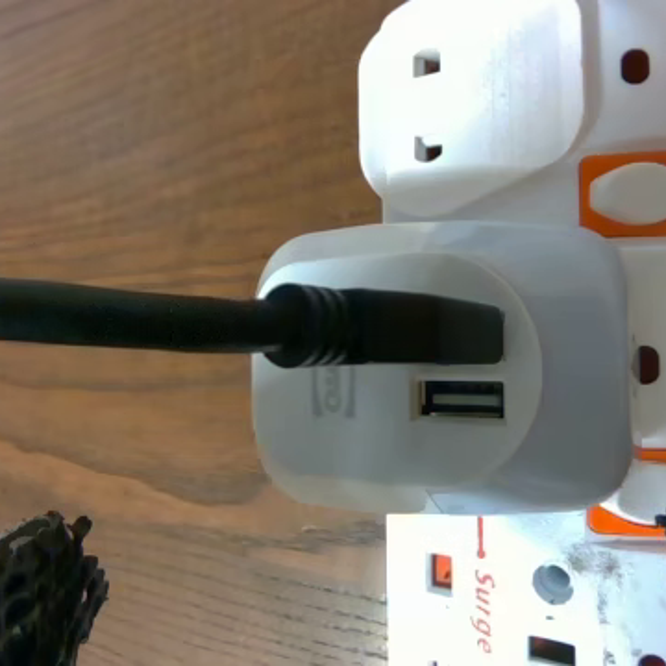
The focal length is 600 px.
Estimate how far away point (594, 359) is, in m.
0.09
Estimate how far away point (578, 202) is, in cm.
11.2
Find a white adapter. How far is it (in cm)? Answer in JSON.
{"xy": [498, 437], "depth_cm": 8.7}
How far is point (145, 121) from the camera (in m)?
0.21
